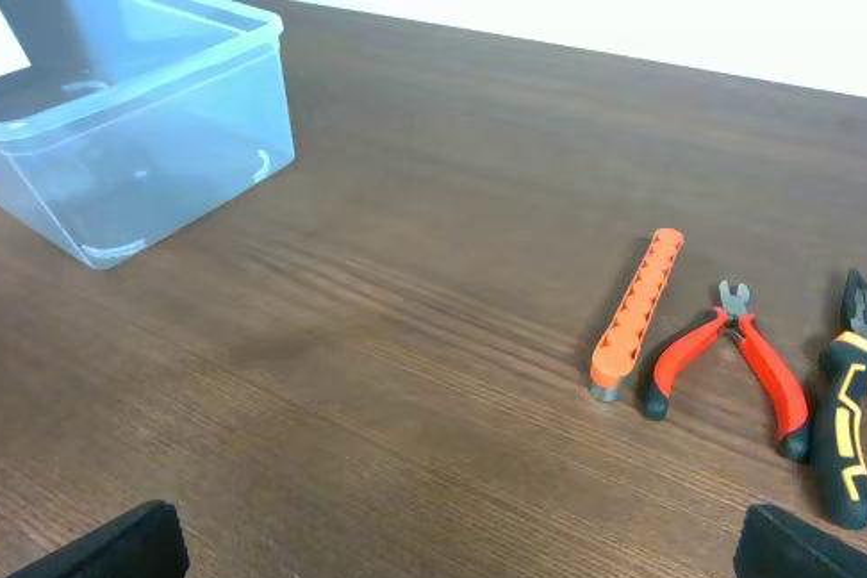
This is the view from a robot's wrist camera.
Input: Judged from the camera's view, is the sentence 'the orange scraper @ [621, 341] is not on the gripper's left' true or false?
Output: true
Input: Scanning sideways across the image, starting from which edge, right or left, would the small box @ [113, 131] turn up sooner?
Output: left
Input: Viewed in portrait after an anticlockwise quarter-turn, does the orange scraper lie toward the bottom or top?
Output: top
